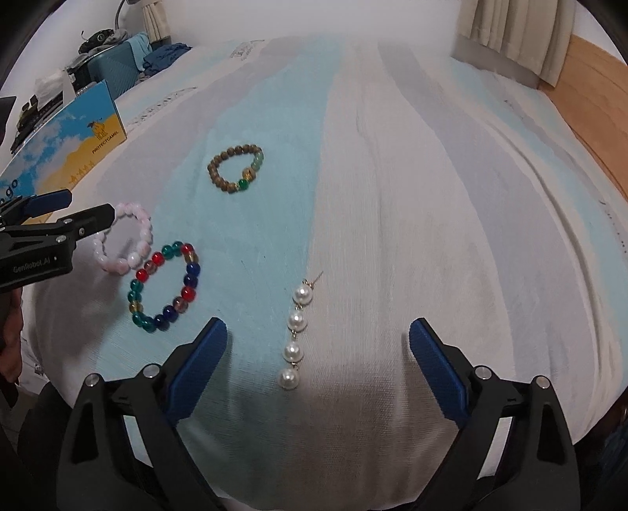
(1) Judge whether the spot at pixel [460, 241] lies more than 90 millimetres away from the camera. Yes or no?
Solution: yes
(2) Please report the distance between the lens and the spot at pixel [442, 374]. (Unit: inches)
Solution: 2.9 inches
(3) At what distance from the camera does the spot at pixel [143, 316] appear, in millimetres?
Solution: 123 millimetres
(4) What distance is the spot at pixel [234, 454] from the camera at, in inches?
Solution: 3.4 inches
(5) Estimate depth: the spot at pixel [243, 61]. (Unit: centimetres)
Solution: 59.0 centimetres
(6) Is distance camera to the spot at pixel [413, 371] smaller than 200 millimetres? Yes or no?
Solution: yes
